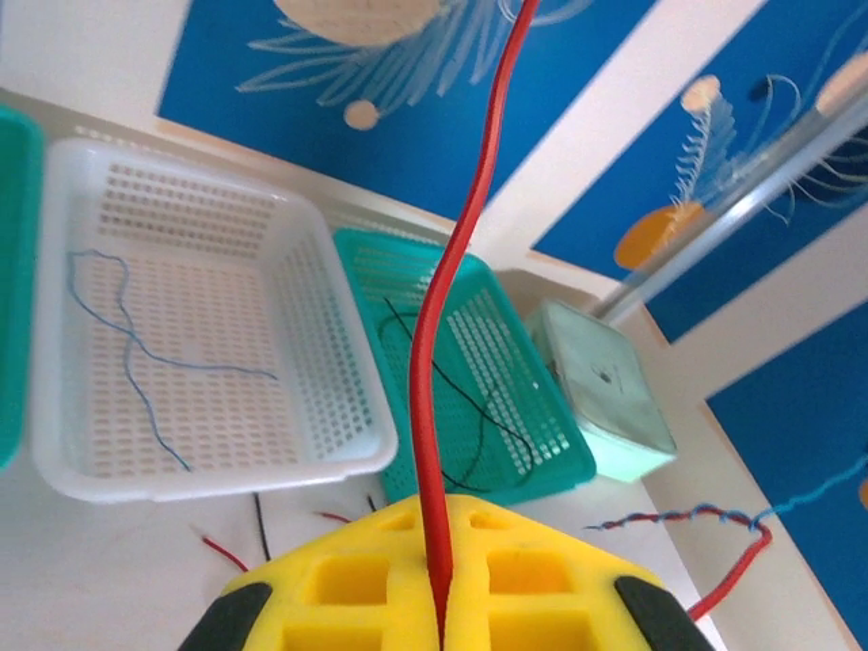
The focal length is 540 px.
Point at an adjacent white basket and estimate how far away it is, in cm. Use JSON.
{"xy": [239, 281], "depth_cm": 61.8}
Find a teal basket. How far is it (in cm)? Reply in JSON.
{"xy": [19, 134], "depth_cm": 45.1}
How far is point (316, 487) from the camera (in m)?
0.517
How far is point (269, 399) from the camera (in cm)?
54.2
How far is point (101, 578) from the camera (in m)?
0.376
